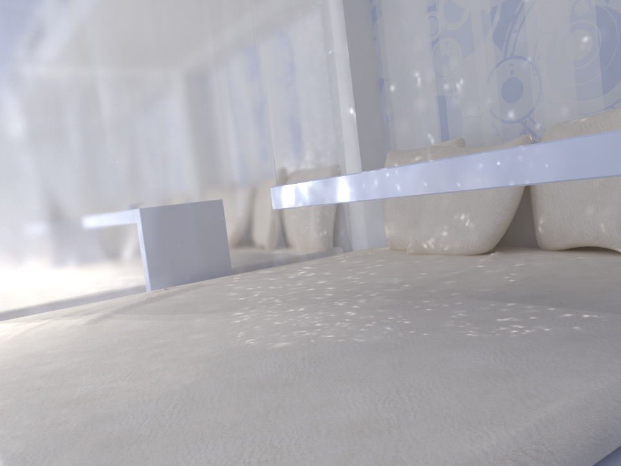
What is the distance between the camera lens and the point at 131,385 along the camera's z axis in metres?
1.04

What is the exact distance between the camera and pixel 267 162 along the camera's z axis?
286 cm

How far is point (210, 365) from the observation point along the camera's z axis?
3.53 ft

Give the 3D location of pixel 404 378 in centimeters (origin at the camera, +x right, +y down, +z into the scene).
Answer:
(15, 23, 89)

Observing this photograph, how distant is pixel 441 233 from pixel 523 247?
13.1 inches

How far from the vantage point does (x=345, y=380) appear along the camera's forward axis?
91 cm

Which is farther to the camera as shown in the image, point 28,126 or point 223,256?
point 223,256

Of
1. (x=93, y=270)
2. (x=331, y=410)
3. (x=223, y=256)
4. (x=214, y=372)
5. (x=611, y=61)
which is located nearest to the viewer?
(x=331, y=410)

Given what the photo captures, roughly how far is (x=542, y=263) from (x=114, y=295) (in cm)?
170

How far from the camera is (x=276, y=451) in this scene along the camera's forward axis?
0.69m

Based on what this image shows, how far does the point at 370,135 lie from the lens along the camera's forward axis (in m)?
3.17

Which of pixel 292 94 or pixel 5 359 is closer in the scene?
pixel 5 359

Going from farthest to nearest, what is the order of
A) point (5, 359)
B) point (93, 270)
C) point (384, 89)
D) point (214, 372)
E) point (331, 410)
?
point (384, 89), point (93, 270), point (5, 359), point (214, 372), point (331, 410)

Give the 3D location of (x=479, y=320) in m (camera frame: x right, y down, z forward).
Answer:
(0.37, 0.19, 1.22)

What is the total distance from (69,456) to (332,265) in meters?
1.74

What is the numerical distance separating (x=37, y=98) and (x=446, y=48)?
1.88 meters

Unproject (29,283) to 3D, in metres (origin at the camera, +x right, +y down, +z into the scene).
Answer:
(-1.11, 0.20, 2.23)

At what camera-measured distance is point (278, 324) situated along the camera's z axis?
4.45 ft

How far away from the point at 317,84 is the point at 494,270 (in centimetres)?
167

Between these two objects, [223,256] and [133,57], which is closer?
[133,57]

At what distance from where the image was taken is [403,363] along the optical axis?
0.97 m

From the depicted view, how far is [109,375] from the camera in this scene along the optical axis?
1128 mm

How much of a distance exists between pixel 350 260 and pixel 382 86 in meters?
1.17
